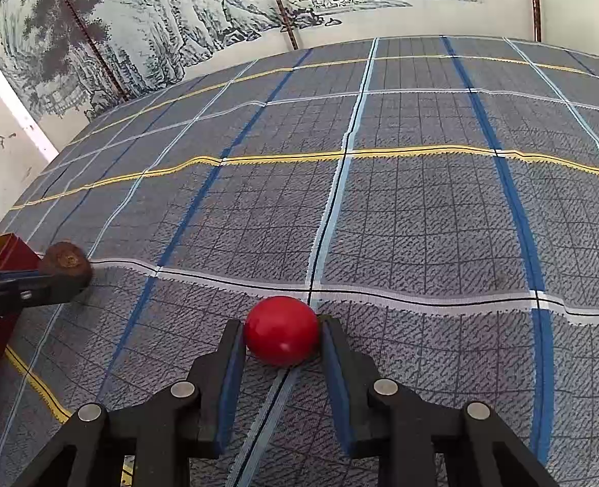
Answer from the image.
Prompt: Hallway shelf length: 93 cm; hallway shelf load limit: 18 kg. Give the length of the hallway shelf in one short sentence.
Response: The hallway shelf is 93 cm long.

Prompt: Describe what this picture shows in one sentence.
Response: A black gripper holds a shiny red ball-like object above a grey checked fabric with blue, white and yellow stripes, while a brown round object sits near another dark gripper part at the left.

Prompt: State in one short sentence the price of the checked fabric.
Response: The photo can't tell me what the fabric cost.

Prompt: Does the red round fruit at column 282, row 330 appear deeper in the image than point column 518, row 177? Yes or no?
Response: No

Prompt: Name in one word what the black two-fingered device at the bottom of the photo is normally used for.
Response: Gripping

